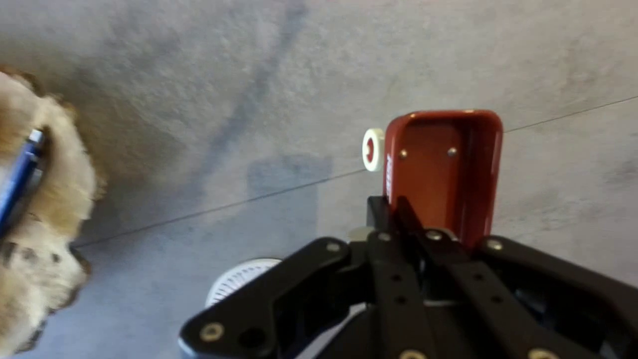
The range from the camera to the spot at pixel 208,155 is 30 cm.
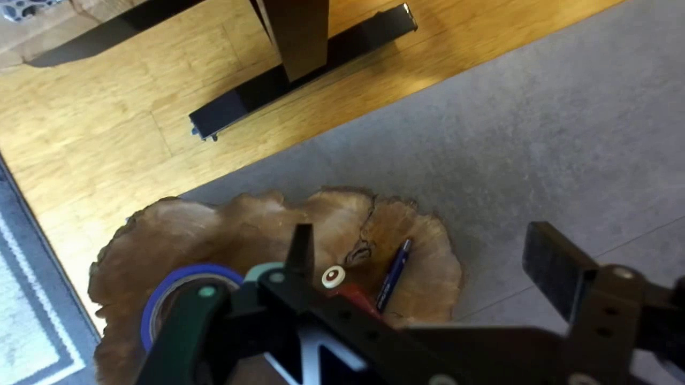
The range from the camera to the spot at pixel 621,106 is 39 cm.
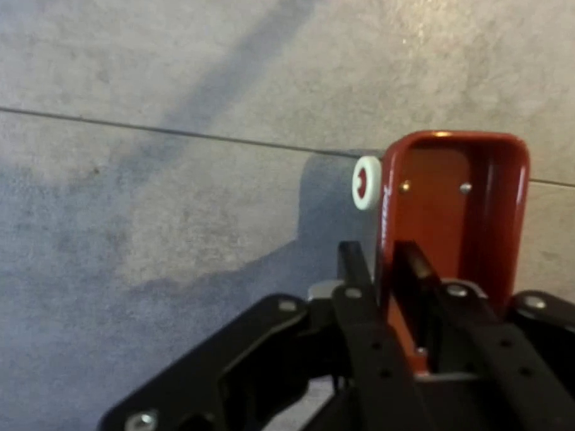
The range from the camera to the spot at pixel 74,76 is 17 cm.
